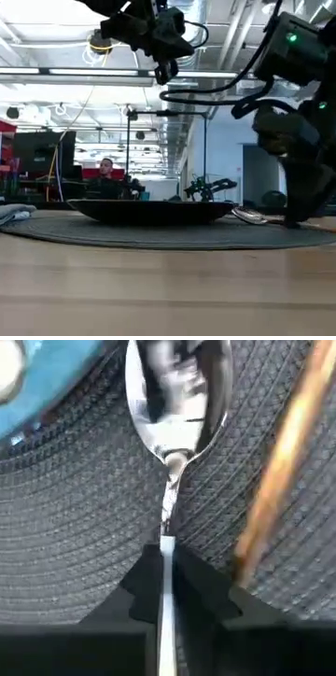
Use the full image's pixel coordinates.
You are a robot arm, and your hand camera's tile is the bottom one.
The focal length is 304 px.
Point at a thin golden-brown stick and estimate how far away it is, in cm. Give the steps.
Pixel: (291, 451)
Opposite edges: (269, 455), (298, 466)
Apparent size = sqrt((298 - 269)^2 + (466 - 455)^2) = 31 px
Actual size: about 1.0 cm
Depth = focal length * actual size / apparent size = 304 * 1.0 / 31 = 9.8 cm
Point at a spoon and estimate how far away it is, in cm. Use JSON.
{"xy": [176, 387], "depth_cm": 9.8}
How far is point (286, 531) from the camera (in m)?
0.100
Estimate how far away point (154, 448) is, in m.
0.102
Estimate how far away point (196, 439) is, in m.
0.100
